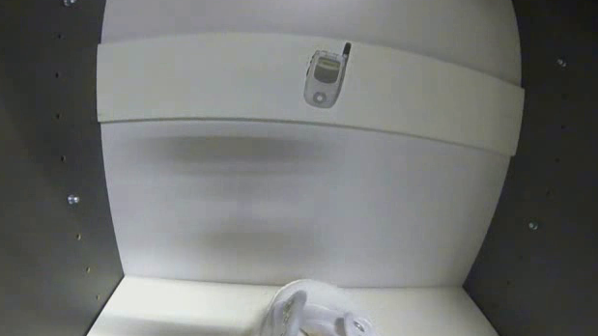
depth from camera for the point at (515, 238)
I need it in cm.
Approximately 21.7 cm.
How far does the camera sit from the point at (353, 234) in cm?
That's 24.9 cm.
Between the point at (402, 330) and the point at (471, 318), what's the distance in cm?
That's roughly 7.6 cm.
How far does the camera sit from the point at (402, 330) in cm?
Maybe 20.5 cm.
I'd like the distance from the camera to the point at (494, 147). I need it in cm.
Looks like 23.2 cm.
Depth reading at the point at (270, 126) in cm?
Looks like 21.8 cm.
